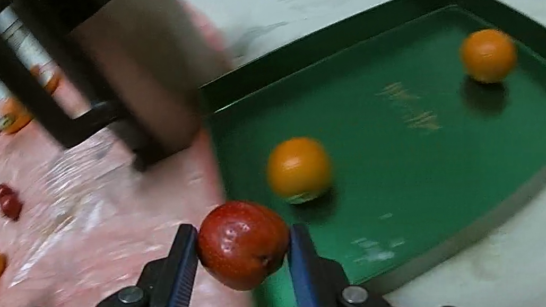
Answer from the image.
If this photo were flipped vertically, which side of the orange located at column 488, row 51 would the red fruit located at column 243, row 240 appear on, right or left?
=> left
With one ping from a sonar on the camera, would it pick up the echo off the orange located at column 488, row 51 before the one off the red fruit located at column 243, row 240?
=> no
Assuming x increases rightward, does the orange located at column 488, row 51 have a smaller x-coordinate than the image's centre pixel?
=> no
If the camera had to dodge the green tray located at column 435, row 154, which way should it dodge, left or right?
=> left
